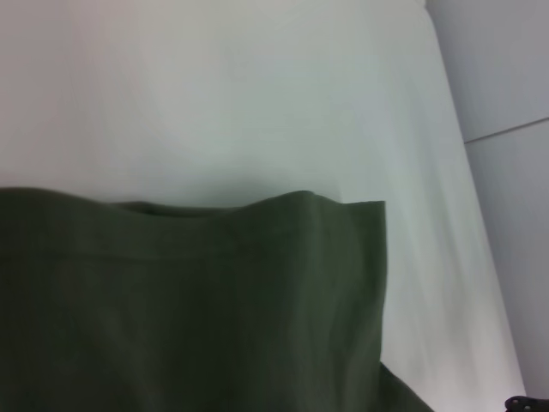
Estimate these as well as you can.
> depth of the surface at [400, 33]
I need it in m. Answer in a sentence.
Looking through the camera, the surface at [400, 33] is about 0.601 m away.
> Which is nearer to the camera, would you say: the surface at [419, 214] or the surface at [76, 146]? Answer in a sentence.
Between the surface at [76, 146] and the surface at [419, 214], the nearer to the camera turns out to be the surface at [76, 146].
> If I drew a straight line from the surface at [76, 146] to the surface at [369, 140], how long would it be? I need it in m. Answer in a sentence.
The distance of the surface at [76, 146] from the surface at [369, 140] is about 0.298 m.
